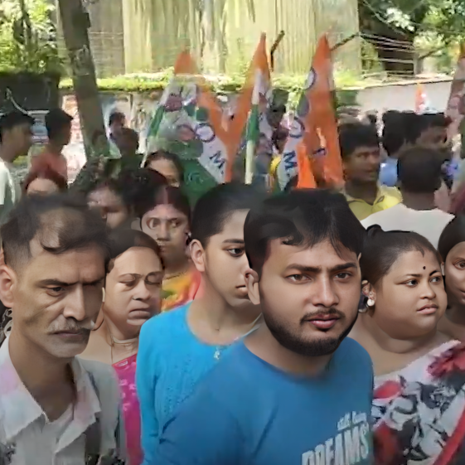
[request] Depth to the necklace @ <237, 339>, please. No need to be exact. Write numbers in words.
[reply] Two hundred sixty-seven centimetres.
